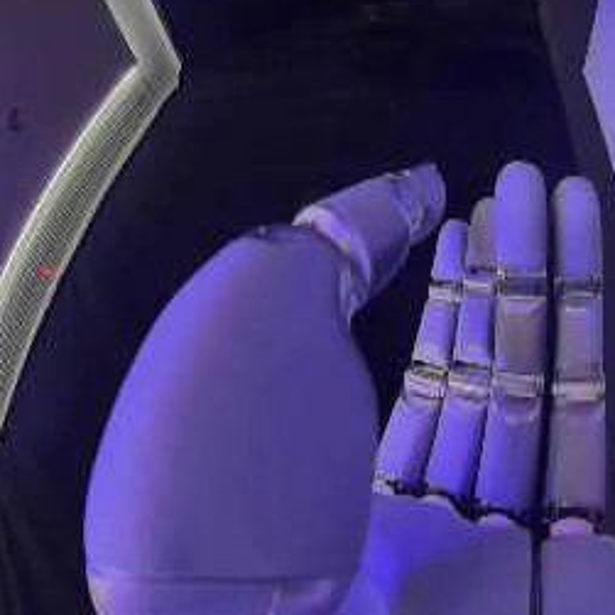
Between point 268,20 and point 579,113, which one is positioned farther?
point 268,20

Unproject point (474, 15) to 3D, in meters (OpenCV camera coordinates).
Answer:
(0.592, -0.879, 0.940)

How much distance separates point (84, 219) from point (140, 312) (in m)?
0.639

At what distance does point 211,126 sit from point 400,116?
768 millimetres

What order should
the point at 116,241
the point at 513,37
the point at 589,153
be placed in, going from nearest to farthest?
the point at 589,153 < the point at 513,37 < the point at 116,241

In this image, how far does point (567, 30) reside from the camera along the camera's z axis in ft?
1.083

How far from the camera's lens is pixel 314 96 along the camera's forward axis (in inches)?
43.25

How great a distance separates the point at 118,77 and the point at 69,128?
321 millimetres

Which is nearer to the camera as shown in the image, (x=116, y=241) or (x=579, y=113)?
(x=579, y=113)

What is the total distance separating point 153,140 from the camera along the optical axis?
54.64 inches

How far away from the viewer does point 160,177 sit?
1231 millimetres

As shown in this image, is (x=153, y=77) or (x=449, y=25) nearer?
(x=449, y=25)

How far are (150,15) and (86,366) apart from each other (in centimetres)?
144.4

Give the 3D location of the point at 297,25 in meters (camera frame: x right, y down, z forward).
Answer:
(-0.077, -1.069, 1.362)

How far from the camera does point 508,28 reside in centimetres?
85.0

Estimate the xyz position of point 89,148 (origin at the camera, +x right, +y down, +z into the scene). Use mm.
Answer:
(-997, -555, 1265)

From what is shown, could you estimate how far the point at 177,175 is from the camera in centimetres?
119.3

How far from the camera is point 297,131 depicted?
105.0 cm

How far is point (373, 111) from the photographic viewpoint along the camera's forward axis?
962 mm

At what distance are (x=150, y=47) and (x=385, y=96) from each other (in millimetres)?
1292

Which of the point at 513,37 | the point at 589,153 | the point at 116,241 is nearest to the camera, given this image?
the point at 589,153

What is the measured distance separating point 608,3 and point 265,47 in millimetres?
1500

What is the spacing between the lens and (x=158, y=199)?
117.4 cm
